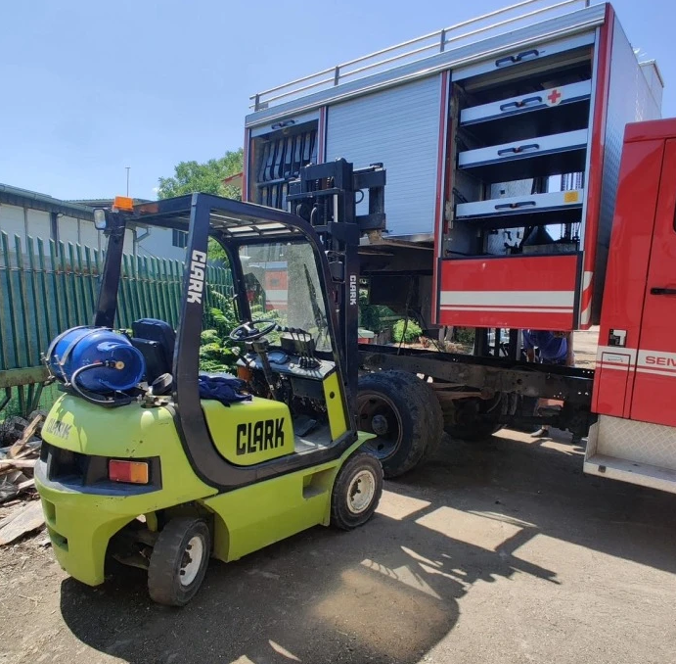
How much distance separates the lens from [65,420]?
2817 millimetres

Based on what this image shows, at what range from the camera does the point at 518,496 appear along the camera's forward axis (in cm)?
489

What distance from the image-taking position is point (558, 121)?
5152 mm

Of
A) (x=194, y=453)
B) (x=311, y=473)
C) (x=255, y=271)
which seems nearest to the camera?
(x=194, y=453)

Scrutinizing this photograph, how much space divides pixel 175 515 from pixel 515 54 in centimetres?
449

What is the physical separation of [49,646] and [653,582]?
143 inches

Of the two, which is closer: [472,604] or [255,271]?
[472,604]

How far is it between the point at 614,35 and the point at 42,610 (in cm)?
554

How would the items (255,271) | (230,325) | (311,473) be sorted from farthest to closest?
1. (230,325)
2. (255,271)
3. (311,473)

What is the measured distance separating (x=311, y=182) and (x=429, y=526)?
2.97m

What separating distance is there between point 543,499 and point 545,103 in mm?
3542

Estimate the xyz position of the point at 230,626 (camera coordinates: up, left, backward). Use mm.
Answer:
(-1596, 583, -2801)

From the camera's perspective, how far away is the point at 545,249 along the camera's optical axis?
517 centimetres

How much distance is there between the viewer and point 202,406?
9.48 feet

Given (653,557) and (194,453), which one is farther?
(653,557)

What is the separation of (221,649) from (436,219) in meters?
3.86

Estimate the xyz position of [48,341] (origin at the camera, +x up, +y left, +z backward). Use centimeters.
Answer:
(-12, 372, -676)

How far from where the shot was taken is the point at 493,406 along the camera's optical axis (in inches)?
239

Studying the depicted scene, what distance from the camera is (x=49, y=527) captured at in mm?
2926

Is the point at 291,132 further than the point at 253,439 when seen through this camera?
Yes

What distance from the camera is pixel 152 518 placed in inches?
116

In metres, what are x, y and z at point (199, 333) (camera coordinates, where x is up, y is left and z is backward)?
(-0.01, 0.75, -2.83)

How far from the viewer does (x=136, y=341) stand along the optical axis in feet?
10.6
